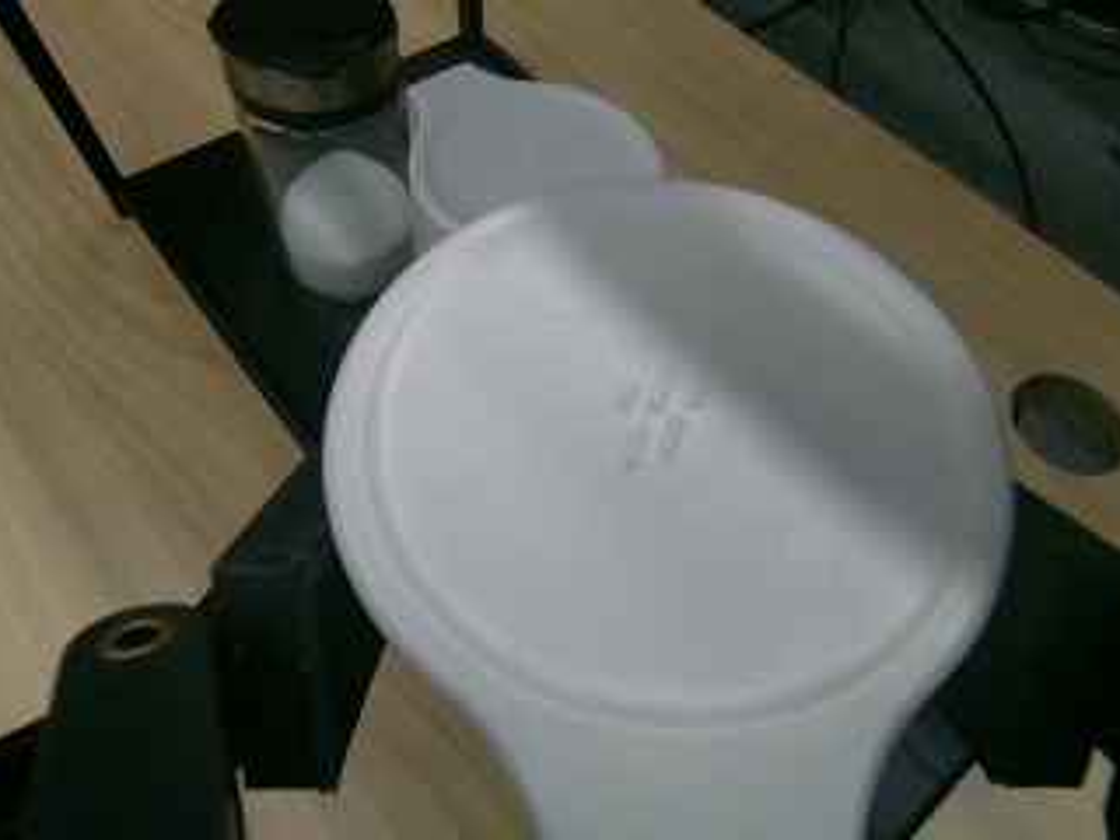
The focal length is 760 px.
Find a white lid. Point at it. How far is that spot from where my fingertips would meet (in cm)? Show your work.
Where the fingertips would meet: pixel (615, 464), depth: about 11.2 cm
White lid: pixel (666, 474), depth: about 6.2 cm
Ahead = object depth - fingertip depth = 6.2 - 11.2 = -5.0 cm
Right of the fingertips: about 0.0 cm
Down from the fingertips: about -0.2 cm
Straight-line distance = sqrt(ahead^2 + right^2 + down^2) = sqrt((-5.0)^2 + 0.0^2 + (-0.2)^2) = 5.0 cm
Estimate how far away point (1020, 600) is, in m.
0.069
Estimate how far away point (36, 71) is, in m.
0.285
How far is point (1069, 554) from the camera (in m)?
0.067
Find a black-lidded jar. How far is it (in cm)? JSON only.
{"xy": [313, 61], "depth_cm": 22.5}
